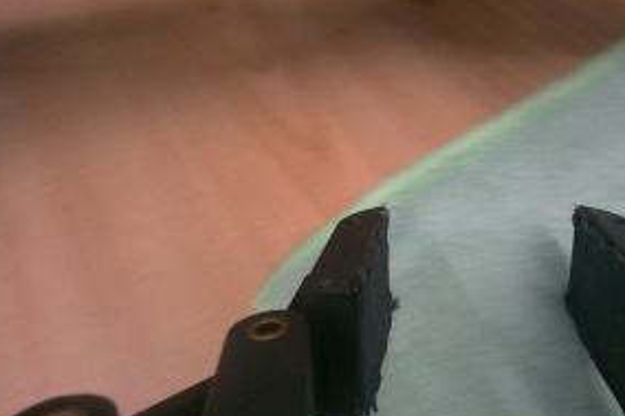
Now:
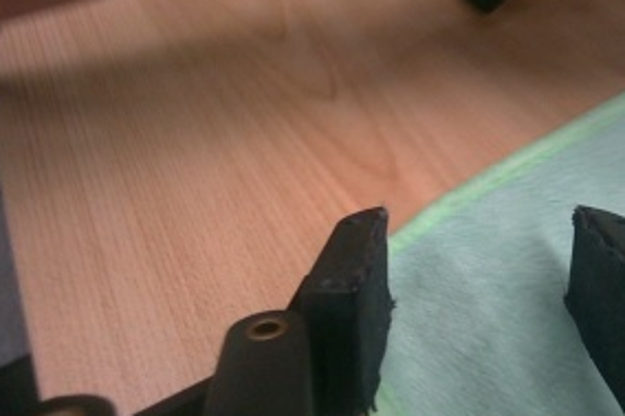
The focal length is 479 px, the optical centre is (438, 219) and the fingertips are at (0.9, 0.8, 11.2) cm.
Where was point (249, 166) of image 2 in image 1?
[176, 135]
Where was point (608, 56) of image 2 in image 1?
[548, 36]
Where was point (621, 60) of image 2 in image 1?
[559, 40]
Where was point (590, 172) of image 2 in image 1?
[535, 158]
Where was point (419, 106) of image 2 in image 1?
[354, 80]
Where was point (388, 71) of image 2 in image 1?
[325, 45]
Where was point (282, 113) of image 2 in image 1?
[212, 83]
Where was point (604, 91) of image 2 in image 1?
[542, 72]
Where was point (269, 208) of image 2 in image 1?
[195, 178]
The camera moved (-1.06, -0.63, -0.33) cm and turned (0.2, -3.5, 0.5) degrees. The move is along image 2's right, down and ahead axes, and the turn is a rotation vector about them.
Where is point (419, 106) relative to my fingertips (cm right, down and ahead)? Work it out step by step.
Same point in image 1: (354, 80)
Lens distortion: small
With the camera's turn undone = (354, 80) rotated by (-0.2, 3.5, -0.5) degrees = (383, 84)
Parallax in x = 383 - 419 = -36 px
Pixels from centre = 383 - 438 = -55 px
Depth = (focal length · move right - pixels from centre · move ahead) / parallax = (479 · (-1.06) - (-55) · (-0.33)) / (-36) = (-507.74 - 18.15) / (-36) = -525.89 / (-36) = 14.6 cm
Right of the camera = (x - centre x) · depth / focal length = (419 - 438) · 14.6 / 479 = -0.6 cm
Down from the camera = (y - centre y) · depth / focal length = (106 - 219) · 14.6 / 479 = -3.4 cm
Offset = (right, down, depth) - fingertips = (-0.6, -3.4, 14.6) - (0.9, 0.8, 11.2) = (-1.5, -4.2, 3.4) cm
Between the fingers? no
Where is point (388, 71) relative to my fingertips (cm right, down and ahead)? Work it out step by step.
Same point in image 1: (325, 45)
Lens distortion: small
With the camera's turn undone = (325, 45) rotated by (-0.2, 3.5, -0.5) degrees = (354, 50)
Parallax in x = 354 - 388 = -34 px
Pixels from centre = 354 - 438 = -84 px
Depth = (focal length · move right - pixels from centre · move ahead) / parallax = (479 · (-1.06) - (-84) · (-0.33)) / (-34) = (-507.74 - 27.72) / (-34) = -535.46 / (-34) = 15.7 cm
Right of the camera = (x - centre x) · depth / focal length = (388 - 438) · 15.7 / 479 = -1.6 cm
Down from the camera = (y - centre y) · depth / focal length = (71 - 219) · 15.7 / 479 = -4.9 cm
Offset = (right, down, depth) - fingertips = (-1.6, -4.9, 15.7) - (0.9, 0.8, 11.2) = (-2.5, -5.7, 4.5) cm
Between the fingers? no
